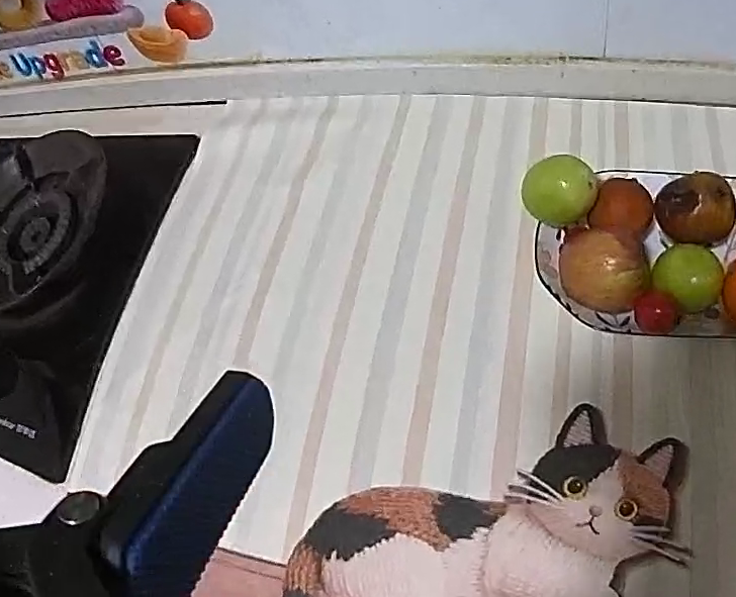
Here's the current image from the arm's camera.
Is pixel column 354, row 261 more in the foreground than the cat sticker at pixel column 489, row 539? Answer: no
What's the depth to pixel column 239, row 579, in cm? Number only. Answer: 42.4
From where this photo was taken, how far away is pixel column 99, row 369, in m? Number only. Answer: 0.548
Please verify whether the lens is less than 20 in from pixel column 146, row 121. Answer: no
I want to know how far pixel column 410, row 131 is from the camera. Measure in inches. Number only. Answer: 23.8
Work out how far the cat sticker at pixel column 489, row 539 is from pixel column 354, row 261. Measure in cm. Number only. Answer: 26.1
